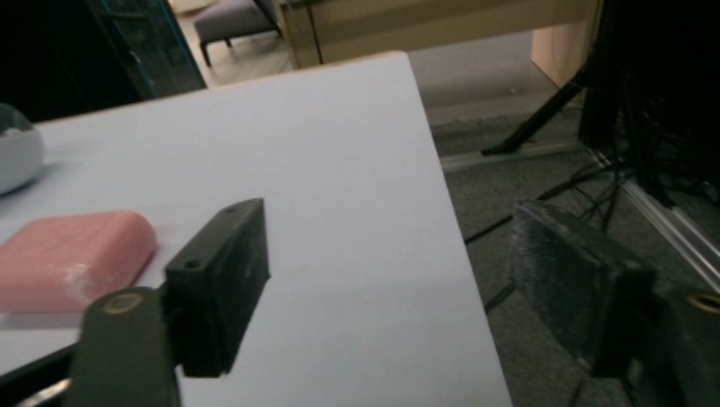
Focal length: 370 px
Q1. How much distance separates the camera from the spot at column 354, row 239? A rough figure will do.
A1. 19 cm

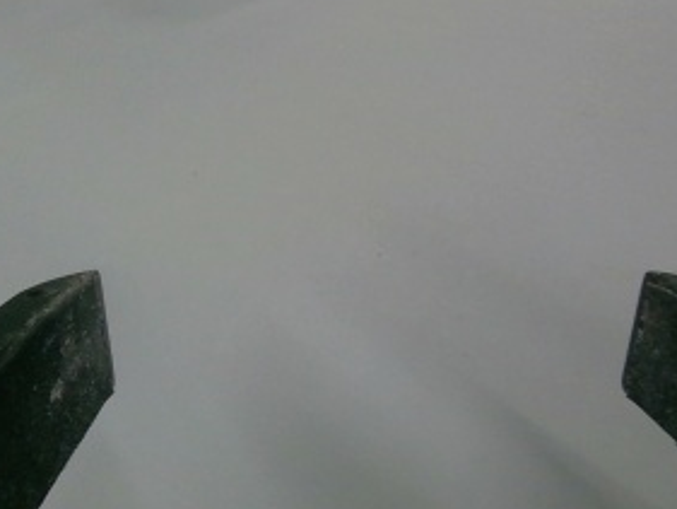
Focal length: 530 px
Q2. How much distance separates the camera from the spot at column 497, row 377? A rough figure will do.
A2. 13 cm

